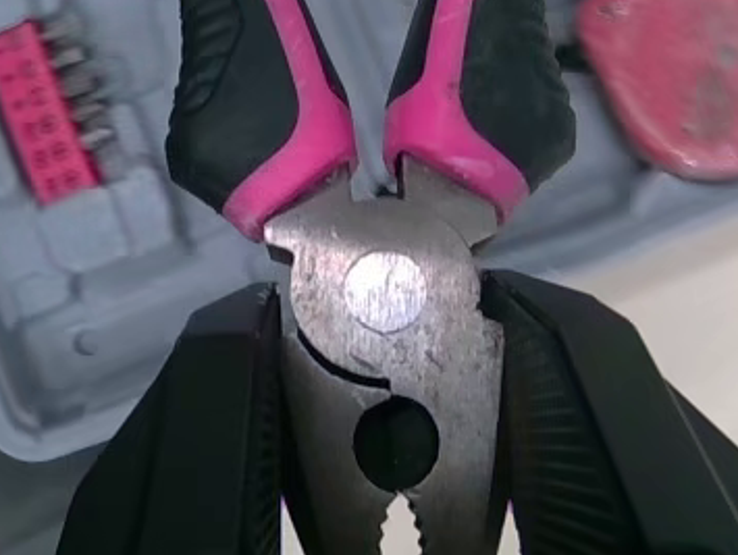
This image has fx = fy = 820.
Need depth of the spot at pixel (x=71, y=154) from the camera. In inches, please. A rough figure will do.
That's 8 in.

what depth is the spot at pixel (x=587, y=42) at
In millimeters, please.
201 mm or so.

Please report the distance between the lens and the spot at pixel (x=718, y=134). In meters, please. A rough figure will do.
0.20 m or so.

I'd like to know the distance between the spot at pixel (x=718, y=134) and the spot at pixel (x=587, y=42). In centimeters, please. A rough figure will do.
Roughly 4 cm in a straight line.

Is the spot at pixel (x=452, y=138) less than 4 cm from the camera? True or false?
false

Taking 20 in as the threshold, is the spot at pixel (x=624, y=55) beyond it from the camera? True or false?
false

